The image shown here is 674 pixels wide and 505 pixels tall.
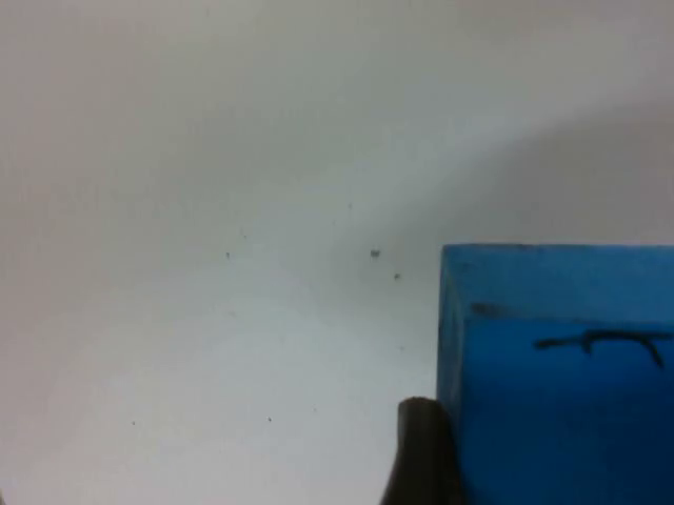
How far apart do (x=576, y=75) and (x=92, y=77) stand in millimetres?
151

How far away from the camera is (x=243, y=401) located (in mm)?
221

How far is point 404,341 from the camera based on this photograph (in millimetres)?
214

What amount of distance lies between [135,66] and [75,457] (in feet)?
0.444

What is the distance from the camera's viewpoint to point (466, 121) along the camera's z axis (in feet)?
0.661

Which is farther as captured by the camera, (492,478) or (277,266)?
(277,266)

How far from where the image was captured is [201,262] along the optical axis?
0.704ft

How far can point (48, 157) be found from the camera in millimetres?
212

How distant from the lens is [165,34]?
0.203 metres

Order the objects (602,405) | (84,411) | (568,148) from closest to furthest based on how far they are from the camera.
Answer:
(602,405) < (568,148) < (84,411)

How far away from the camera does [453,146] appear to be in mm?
203

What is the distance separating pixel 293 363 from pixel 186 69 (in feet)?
0.333

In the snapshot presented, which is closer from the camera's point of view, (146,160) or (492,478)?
(492,478)

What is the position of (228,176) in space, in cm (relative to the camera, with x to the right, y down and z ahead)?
(-3.5, -3.1, 20.9)

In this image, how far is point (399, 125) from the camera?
0.203m

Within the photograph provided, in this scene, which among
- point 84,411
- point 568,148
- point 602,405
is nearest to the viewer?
point 602,405

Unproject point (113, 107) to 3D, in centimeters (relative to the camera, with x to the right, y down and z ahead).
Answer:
(-7.2, -5.2, 20.8)

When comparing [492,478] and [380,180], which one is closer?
[492,478]

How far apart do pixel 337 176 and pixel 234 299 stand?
2.12 inches

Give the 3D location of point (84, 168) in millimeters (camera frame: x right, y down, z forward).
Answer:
(-82, -33, 212)

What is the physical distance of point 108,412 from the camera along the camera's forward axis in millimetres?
225

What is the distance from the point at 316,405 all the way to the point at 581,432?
0.138 metres

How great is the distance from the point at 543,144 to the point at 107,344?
0.158 metres
